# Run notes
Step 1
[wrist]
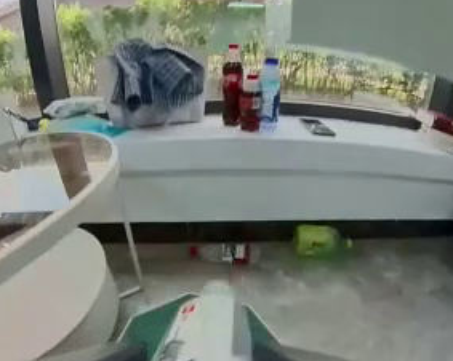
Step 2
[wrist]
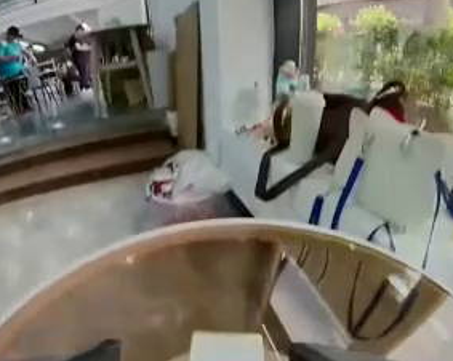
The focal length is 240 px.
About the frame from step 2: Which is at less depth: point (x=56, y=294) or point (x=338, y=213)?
Point (x=56, y=294).
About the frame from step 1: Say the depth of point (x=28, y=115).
0.849 meters.
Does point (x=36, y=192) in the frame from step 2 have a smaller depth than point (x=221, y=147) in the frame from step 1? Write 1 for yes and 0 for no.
0
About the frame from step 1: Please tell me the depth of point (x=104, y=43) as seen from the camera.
0.792 meters.
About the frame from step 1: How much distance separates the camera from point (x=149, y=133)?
0.696 meters.
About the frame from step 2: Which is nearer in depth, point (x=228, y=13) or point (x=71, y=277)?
Point (x=71, y=277).
